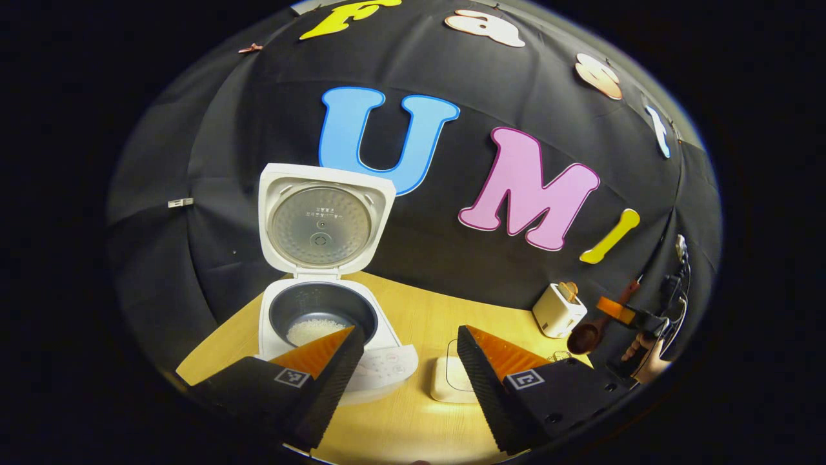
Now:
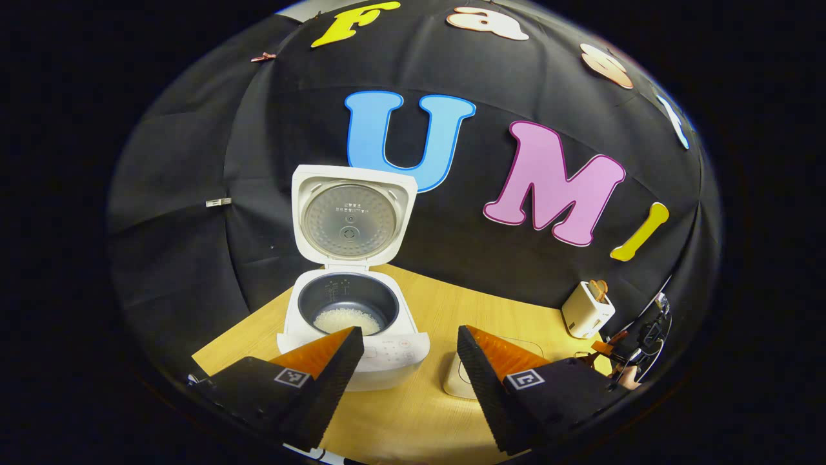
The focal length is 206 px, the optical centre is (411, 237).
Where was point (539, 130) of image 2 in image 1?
[521, 137]
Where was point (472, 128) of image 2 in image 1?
[454, 132]
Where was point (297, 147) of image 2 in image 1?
[266, 144]
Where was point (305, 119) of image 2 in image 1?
[278, 114]
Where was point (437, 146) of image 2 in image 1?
[415, 149]
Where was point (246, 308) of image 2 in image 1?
[213, 319]
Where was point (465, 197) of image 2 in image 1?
[441, 202]
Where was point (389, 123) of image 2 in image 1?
[367, 122]
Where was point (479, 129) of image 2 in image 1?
[460, 133]
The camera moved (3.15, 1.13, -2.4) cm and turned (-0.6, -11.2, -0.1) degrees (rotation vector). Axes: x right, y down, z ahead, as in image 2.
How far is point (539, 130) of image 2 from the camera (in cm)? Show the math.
Match in image 1: (521, 137)
Lens distortion: too large to triangulate
Depth ≈ 34.7 cm
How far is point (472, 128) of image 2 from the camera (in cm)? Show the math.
Match in image 1: (454, 132)
Lens distortion: too large to triangulate
Depth ≈ 40.2 cm
